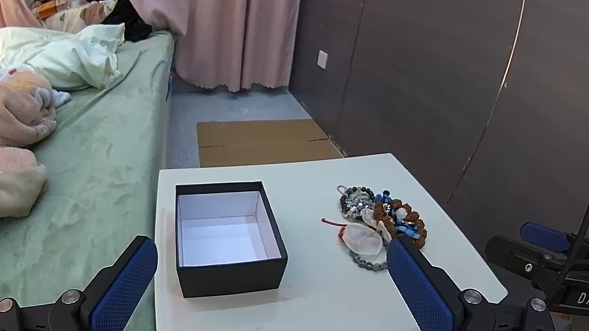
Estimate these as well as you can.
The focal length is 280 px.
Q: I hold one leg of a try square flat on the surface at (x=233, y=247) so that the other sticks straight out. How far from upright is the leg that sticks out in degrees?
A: 1
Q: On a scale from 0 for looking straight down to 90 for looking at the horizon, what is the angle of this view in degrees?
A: 55
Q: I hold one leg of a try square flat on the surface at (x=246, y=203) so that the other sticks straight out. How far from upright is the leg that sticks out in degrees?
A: 89
